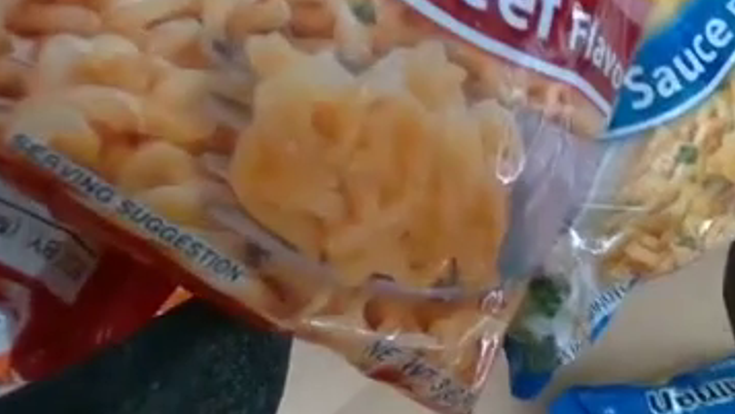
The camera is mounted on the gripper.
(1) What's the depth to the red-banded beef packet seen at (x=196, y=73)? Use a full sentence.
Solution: The scene depth at the red-banded beef packet seen at (x=196, y=73) is 7.3 centimeters.
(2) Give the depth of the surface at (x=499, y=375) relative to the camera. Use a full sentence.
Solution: The picture puts the surface at (x=499, y=375) at a depth of 18.6 centimeters.
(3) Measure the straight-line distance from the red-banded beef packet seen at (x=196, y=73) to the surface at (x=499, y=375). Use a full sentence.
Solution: Taking depth into account, the red-banded beef packet seen at (x=196, y=73) and the surface at (x=499, y=375) are 14.0 centimeters apart.
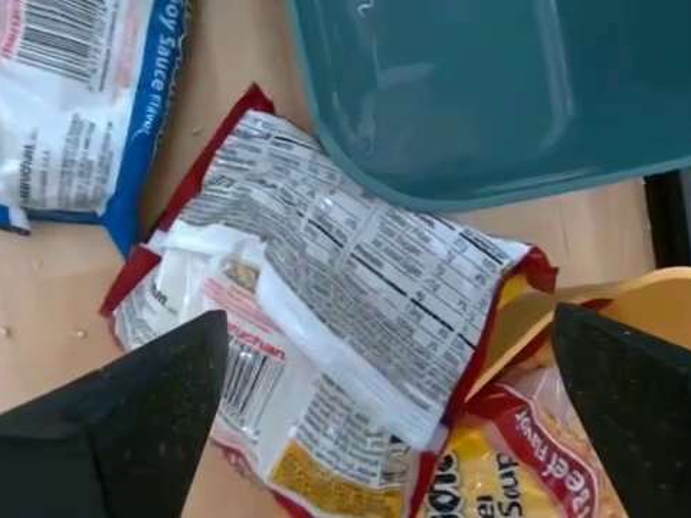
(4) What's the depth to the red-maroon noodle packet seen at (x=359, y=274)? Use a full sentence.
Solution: The scene depth at the red-maroon noodle packet seen at (x=359, y=274) is 14.2 centimeters.
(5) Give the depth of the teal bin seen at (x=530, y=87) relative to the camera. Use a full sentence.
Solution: The picture puts the teal bin seen at (x=530, y=87) at a depth of 21.9 centimeters.
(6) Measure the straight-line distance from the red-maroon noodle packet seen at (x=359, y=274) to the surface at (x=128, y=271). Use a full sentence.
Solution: Taking depth into account, the red-maroon noodle packet seen at (x=359, y=274) and the surface at (x=128, y=271) are 8.0 centimeters apart.
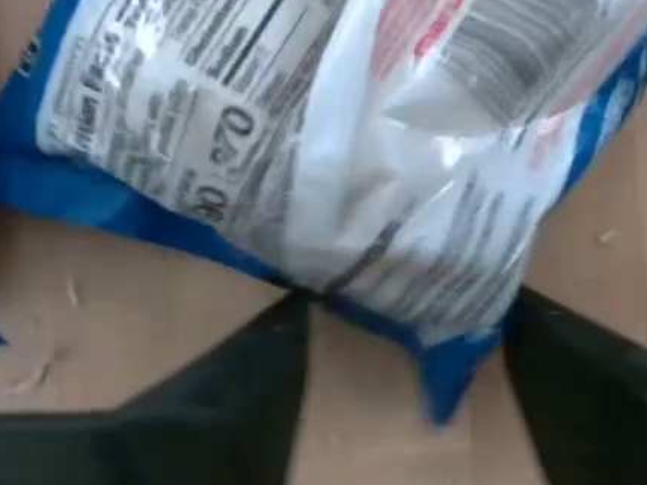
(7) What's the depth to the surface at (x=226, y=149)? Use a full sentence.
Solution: The scene depth at the surface at (x=226, y=149) is 7.8 centimeters.
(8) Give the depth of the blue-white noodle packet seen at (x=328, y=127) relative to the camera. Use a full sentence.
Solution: The picture puts the blue-white noodle packet seen at (x=328, y=127) at a depth of 7.2 centimeters.
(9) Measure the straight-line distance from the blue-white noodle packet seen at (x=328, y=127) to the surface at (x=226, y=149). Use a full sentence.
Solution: Taking depth into account, the blue-white noodle packet seen at (x=328, y=127) and the surface at (x=226, y=149) are 1.7 centimeters apart.
